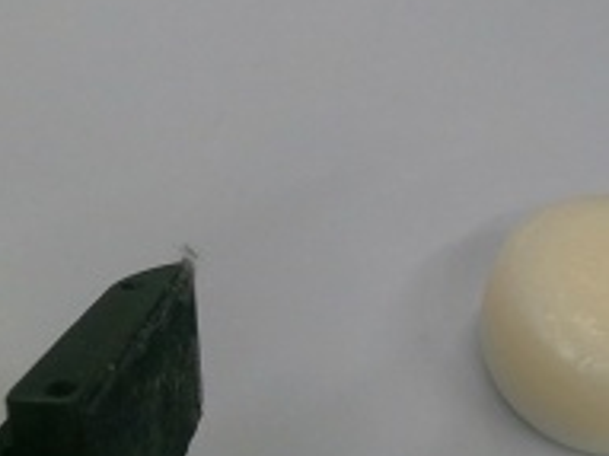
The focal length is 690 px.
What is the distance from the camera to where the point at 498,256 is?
179 mm

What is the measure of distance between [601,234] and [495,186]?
63mm

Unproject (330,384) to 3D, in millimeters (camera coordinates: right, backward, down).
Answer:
(7, -185, 42)

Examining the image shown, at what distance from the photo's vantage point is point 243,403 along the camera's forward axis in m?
0.18

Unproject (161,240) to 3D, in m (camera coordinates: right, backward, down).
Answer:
(-0.044, -0.220, 0.004)

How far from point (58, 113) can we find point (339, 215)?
113 millimetres

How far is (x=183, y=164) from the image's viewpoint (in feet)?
0.80

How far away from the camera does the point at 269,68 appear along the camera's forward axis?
0.28 meters

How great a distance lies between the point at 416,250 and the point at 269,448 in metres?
0.08

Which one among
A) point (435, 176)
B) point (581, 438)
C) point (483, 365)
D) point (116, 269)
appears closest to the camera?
point (581, 438)

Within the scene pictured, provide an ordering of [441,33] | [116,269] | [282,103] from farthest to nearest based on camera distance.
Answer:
[441,33] → [282,103] → [116,269]

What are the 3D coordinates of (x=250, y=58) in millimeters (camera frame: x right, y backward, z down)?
(-21, -281, -67)

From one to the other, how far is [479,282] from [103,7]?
202 mm

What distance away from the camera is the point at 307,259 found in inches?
8.42

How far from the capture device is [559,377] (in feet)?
0.51

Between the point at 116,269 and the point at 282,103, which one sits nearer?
the point at 116,269

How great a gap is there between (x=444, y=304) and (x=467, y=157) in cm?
6.4

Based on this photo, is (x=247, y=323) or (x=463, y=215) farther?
(x=463, y=215)

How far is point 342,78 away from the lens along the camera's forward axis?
0.893 ft

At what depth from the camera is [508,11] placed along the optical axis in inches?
11.88

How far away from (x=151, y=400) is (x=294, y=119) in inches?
7.30

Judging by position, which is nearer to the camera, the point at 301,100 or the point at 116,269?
the point at 116,269

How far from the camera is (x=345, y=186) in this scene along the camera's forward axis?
234 millimetres
